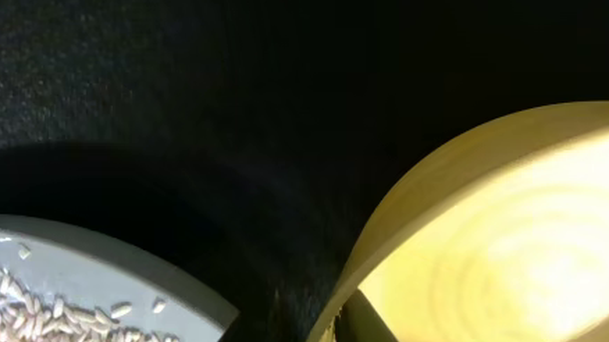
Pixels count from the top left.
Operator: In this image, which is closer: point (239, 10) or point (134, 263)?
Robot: Point (239, 10) is closer.
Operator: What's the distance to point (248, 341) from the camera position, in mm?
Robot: The camera is 70 millimetres from point (248, 341).
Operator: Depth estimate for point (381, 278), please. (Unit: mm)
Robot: 109 millimetres from the camera.
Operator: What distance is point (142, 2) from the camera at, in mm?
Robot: It's roughly 98 millimetres from the lens.
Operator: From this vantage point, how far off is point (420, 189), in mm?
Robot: Close to 97 millimetres.
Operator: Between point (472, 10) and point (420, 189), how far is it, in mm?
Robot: Roughly 39 millimetres in a straight line.
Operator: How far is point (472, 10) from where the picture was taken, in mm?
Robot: 92 millimetres, roughly.
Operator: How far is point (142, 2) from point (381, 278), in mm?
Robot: Around 84 millimetres, point to point.
